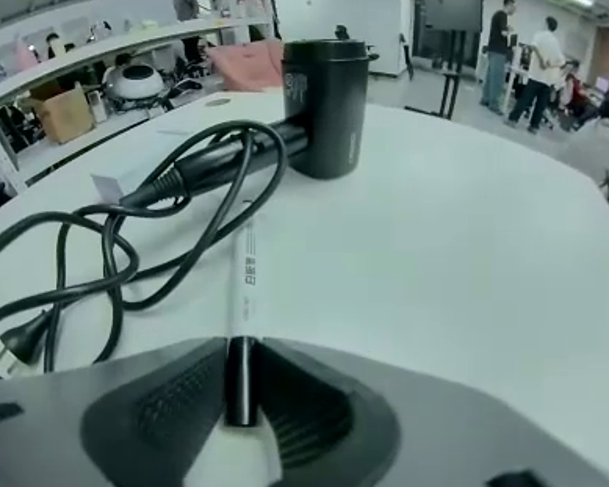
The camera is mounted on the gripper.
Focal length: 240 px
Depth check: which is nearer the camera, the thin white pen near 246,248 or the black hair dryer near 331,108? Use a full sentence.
Of the black hair dryer near 331,108 and the thin white pen near 246,248, the one nearer the lens is the thin white pen.
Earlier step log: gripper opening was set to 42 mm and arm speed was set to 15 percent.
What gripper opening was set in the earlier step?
The gripper opening was set to 42 mm.
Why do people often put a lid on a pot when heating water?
A lid keeps heat and steam in, so the water boils sooner.
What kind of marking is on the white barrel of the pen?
The white barrel has dark printed writing on it.
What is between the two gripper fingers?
The black end of a thin white pen is between the gripper fingers.
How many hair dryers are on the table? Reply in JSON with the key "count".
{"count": 1}
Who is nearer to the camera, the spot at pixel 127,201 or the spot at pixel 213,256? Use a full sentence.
In this photo, of the spot at pixel 127,201 and the spot at pixel 213,256, the one closer to the camera is the spot at pixel 127,201.
